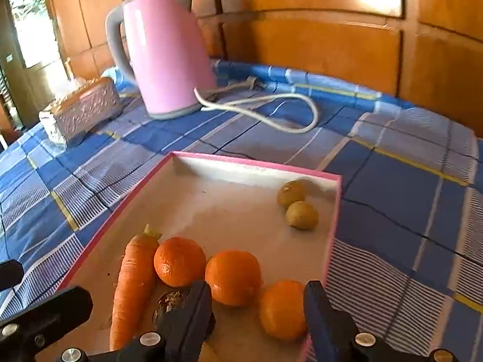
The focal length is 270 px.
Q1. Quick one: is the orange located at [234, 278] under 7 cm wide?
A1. yep

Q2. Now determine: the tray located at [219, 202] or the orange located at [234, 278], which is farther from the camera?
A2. The tray lies farther out.

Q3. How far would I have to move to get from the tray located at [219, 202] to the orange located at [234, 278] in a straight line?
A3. My estimate is 11.3 cm.

